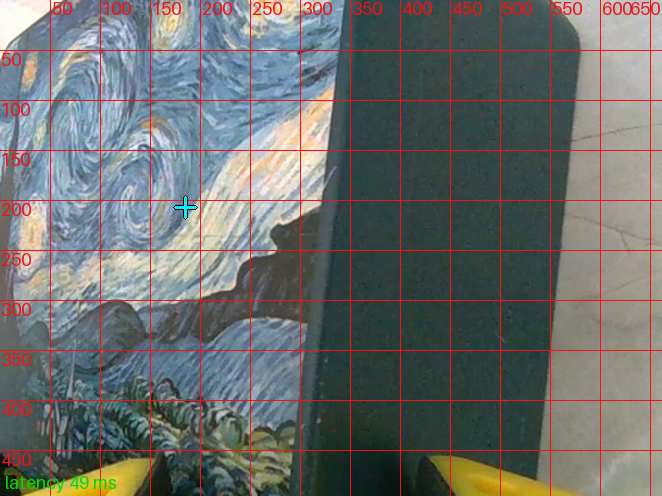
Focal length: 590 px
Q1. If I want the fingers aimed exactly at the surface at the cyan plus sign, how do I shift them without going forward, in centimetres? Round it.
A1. left 2 cm, up 4 cm

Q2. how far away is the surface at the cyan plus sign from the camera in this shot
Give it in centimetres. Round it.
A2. 10 cm

